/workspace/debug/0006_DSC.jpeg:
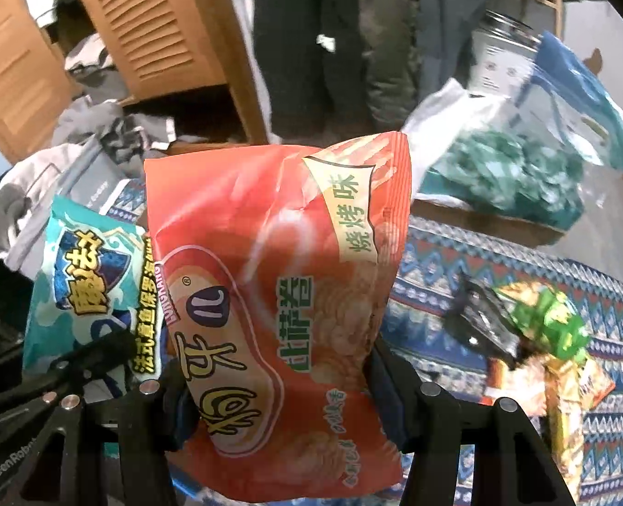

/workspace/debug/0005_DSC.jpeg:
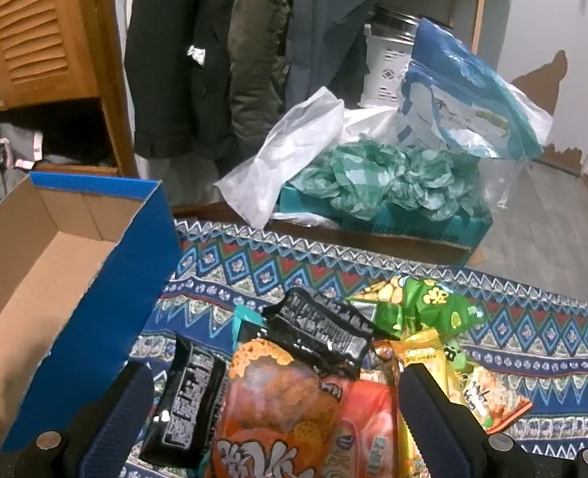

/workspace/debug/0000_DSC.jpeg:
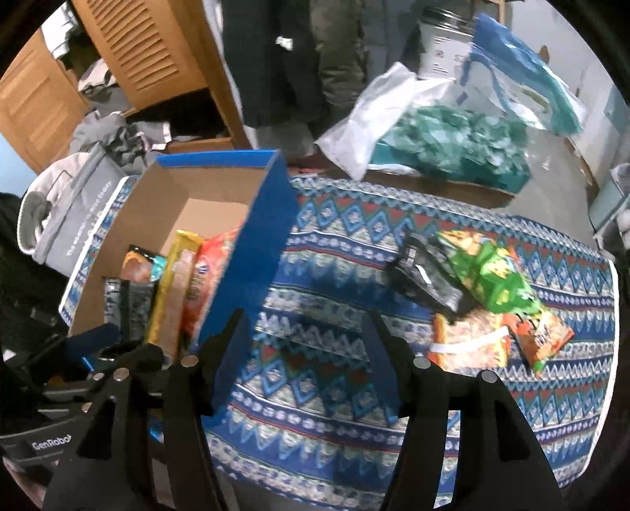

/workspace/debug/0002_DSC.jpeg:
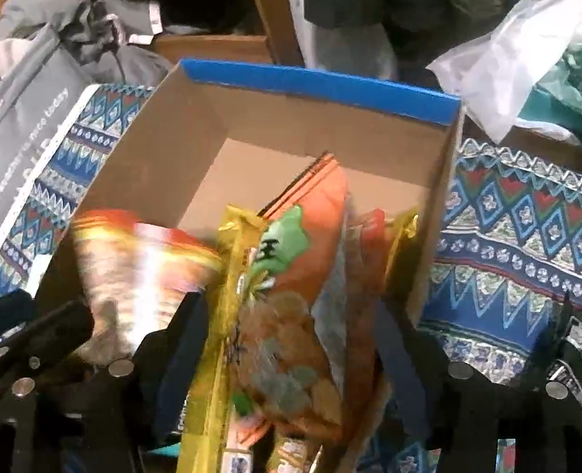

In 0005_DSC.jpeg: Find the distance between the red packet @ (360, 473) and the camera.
Approx. 23.3 centimetres.

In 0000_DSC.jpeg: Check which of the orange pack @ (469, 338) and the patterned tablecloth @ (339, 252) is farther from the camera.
The patterned tablecloth.

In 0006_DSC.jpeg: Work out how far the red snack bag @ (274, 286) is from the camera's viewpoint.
Approx. 8.5 centimetres.

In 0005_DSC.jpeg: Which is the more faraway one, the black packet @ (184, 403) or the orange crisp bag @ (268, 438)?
The black packet.

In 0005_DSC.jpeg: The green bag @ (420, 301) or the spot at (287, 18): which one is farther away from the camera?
The spot at (287, 18).

